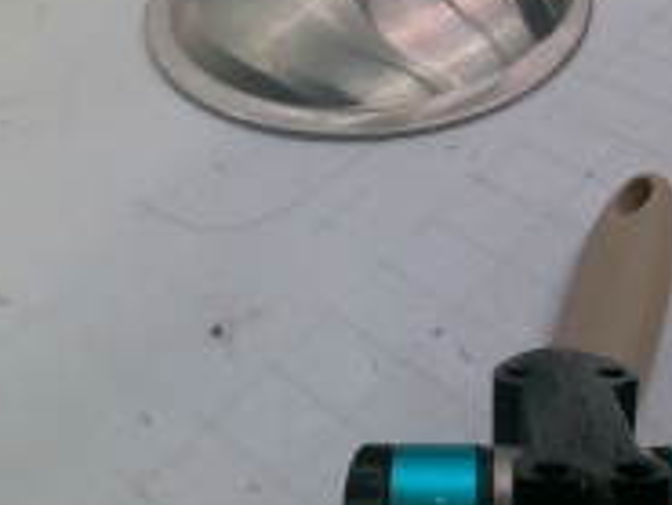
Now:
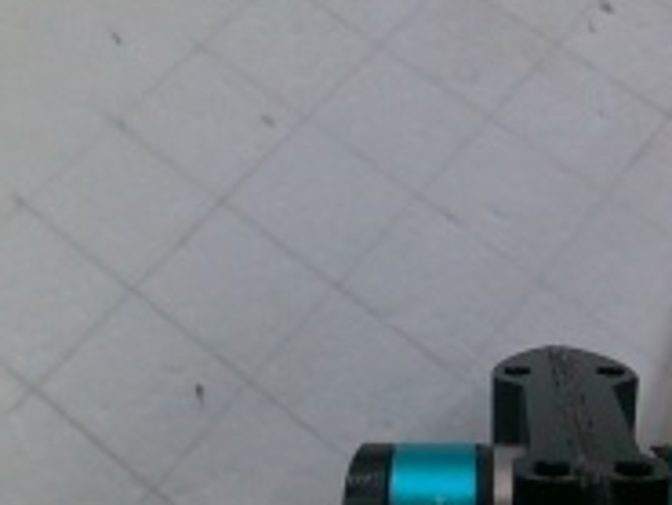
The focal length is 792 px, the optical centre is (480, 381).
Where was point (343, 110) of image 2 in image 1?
[315, 477]
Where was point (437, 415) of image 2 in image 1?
out of view
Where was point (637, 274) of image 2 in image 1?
out of view
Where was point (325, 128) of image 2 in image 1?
[299, 493]
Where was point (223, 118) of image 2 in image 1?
[221, 485]
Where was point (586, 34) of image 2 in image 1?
hidden
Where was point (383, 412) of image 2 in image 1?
out of view
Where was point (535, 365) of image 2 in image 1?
on the gripper
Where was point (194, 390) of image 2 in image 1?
out of view
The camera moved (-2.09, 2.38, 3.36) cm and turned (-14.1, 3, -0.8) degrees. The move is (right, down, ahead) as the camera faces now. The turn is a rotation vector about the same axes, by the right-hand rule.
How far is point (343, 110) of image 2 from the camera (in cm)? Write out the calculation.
Match in image 1: (315, 477)
Lens distortion: small
Corrected for the turn = (315, 477) rotated by (14.1, -3, 0.8) degrees = (271, 278)
Disparity in y = 278 - 110 = 168 px
Pixels from centre = 278 - 381 = -103 px
Depth = (focal length * move down - pixels from centre * move ahead) / disparity = (792 * 2.38 - (-103) * 3.36) / 168 = (1884.96 - (-346.08)) / 168 = 2231.04 / 168 = 13.3 cm
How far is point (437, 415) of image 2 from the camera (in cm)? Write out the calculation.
Match in image 1: out of view, so can't triangulate
Estimated depth ≈ 11.4 cm
